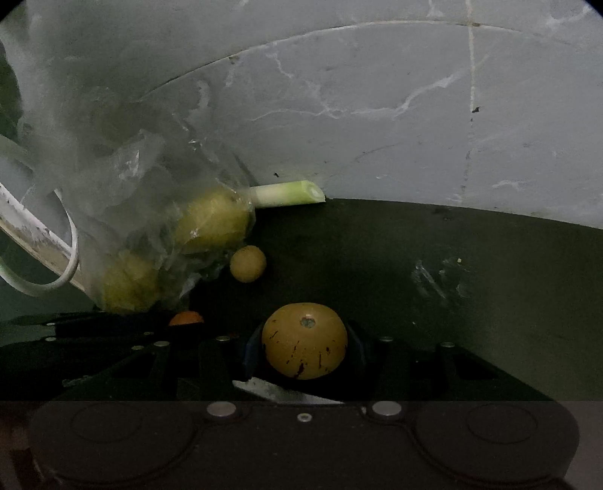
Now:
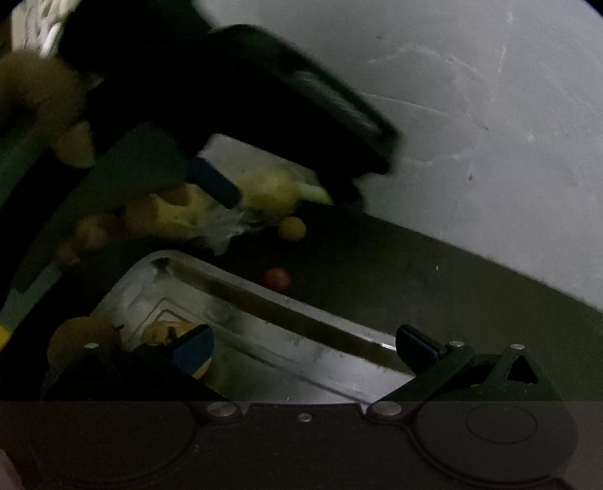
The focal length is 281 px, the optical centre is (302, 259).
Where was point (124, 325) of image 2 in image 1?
hidden
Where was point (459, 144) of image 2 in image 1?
[440, 62]
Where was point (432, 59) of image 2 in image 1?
out of view
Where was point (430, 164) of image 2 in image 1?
[407, 107]
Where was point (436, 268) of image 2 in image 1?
[459, 261]
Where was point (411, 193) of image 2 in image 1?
[398, 156]
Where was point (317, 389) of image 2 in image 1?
hidden
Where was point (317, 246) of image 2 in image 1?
[285, 277]
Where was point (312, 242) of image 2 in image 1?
[279, 272]
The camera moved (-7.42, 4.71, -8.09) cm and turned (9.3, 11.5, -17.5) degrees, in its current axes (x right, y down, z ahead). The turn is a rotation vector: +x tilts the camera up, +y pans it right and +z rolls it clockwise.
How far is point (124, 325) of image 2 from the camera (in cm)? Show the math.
Same point in image 1: hidden, so can't triangulate
Depth by eye: about 19.9 cm
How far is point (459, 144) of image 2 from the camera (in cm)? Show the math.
Same point in image 1: (440, 62)
Lens distortion: too large to triangulate
Depth by eye: about 22.3 cm
